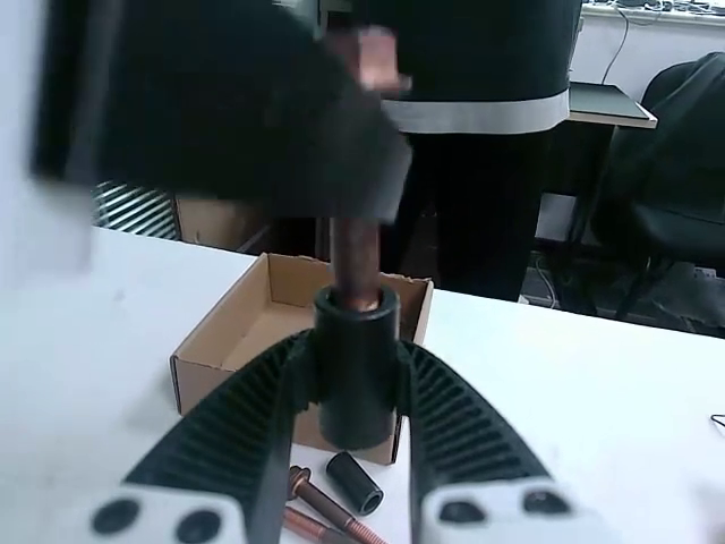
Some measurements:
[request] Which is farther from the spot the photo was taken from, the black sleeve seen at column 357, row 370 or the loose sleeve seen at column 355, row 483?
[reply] loose sleeve
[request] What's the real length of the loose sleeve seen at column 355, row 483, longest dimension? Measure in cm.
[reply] 3.7
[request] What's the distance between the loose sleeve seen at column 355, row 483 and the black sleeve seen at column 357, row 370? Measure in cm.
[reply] 19.8
